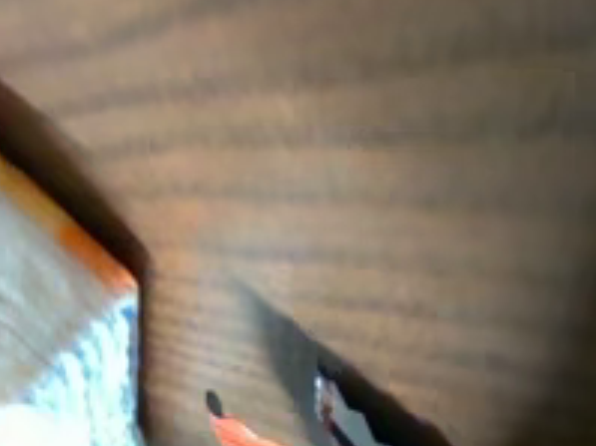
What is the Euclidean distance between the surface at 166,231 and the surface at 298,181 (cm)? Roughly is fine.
3 centimetres

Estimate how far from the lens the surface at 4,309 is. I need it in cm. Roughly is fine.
10 centimetres

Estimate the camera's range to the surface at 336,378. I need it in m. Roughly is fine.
0.09 metres

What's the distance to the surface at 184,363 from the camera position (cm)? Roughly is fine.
11 centimetres

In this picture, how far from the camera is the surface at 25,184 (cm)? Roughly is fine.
10 centimetres

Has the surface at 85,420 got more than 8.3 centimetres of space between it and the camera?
yes

